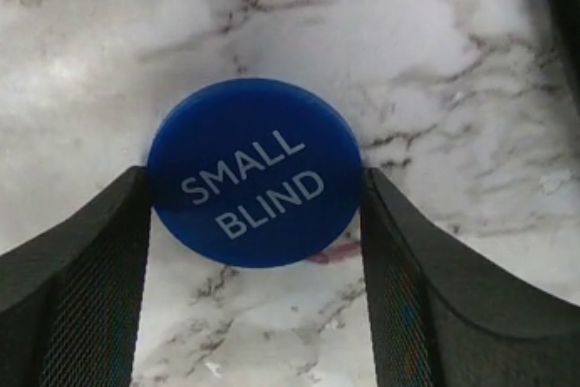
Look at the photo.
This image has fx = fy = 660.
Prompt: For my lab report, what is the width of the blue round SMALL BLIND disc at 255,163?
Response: 4.7 centimeters

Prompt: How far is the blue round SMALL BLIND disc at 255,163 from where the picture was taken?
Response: 14.4 centimeters

